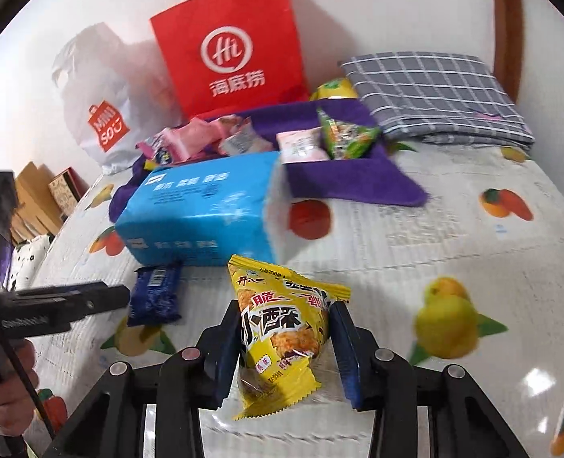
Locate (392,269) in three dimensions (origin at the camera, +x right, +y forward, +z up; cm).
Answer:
(8.4, 17.4, -3.0)

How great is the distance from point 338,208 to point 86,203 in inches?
19.28

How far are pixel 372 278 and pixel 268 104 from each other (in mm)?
341

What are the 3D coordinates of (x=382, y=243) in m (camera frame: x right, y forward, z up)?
(0.083, 0.193, -0.011)

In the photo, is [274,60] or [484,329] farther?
[274,60]

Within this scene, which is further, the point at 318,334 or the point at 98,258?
the point at 98,258

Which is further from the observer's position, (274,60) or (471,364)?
(274,60)

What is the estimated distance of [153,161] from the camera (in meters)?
0.279

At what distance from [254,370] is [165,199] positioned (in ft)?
0.545

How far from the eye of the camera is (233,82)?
1.181 feet

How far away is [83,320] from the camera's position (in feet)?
0.628

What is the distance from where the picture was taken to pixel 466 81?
31.5 cm

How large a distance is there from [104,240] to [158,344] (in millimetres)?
200

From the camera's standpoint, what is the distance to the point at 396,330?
0.459 feet

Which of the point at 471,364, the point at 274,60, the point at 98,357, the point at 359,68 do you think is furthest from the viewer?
the point at 359,68

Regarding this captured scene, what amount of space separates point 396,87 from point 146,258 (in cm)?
43.3

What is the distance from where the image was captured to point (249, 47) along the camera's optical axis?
1.021 feet

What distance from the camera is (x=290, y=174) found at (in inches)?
9.36

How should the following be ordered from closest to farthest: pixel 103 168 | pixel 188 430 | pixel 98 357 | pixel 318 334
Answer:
pixel 188 430 → pixel 318 334 → pixel 98 357 → pixel 103 168

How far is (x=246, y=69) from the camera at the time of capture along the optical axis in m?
0.341

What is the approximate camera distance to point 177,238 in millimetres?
191

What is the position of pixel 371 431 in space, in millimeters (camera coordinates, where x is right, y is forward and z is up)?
(50, 97, -113)

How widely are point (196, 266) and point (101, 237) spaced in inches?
7.67
